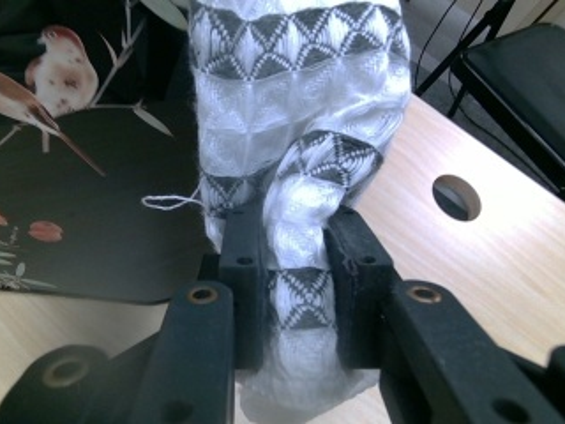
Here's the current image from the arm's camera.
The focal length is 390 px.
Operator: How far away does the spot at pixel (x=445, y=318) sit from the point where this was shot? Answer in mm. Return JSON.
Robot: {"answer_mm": 65}
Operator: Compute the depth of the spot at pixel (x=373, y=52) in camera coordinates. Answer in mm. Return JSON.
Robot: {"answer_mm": 93}
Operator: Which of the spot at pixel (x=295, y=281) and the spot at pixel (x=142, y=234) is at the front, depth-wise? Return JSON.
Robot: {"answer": "spot at pixel (x=295, y=281)"}
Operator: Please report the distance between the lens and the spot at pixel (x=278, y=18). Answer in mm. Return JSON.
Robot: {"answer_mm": 87}
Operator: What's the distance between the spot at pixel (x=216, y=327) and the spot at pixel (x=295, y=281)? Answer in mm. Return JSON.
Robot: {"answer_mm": 28}
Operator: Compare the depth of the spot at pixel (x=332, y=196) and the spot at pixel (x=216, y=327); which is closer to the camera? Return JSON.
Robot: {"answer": "spot at pixel (x=216, y=327)"}
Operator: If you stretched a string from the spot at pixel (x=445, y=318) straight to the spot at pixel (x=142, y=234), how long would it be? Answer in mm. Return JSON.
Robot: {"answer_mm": 160}
